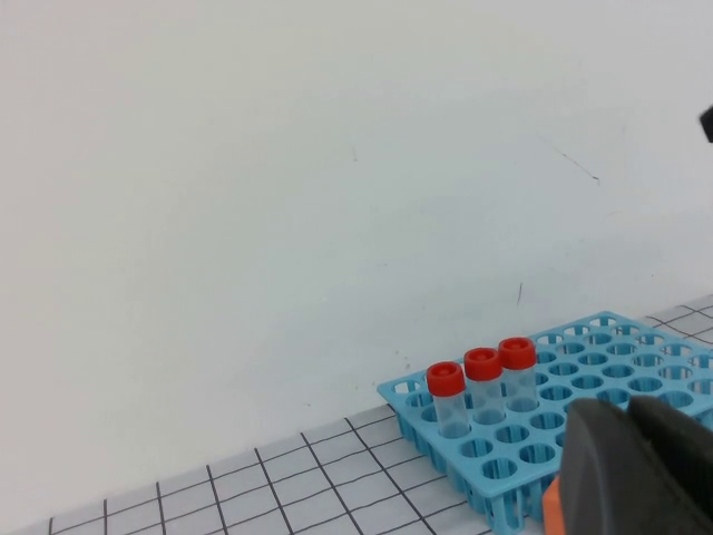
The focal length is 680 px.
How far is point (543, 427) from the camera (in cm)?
53.5
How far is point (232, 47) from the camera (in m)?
0.553
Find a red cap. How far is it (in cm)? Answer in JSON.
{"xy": [443, 376], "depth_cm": 50.2}
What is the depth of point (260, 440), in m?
0.644
